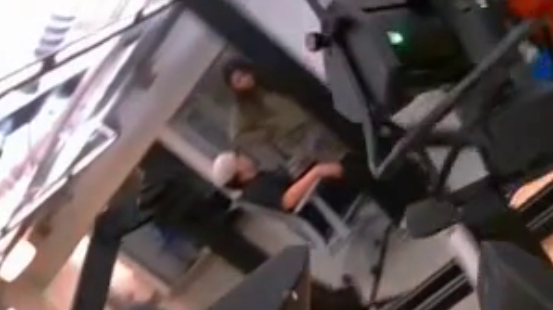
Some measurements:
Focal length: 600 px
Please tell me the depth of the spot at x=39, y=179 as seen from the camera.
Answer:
5.37 m
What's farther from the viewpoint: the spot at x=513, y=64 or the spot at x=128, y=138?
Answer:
the spot at x=128, y=138
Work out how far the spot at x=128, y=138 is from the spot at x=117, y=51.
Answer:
0.75 m
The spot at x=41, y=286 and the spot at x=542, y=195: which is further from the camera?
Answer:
the spot at x=41, y=286
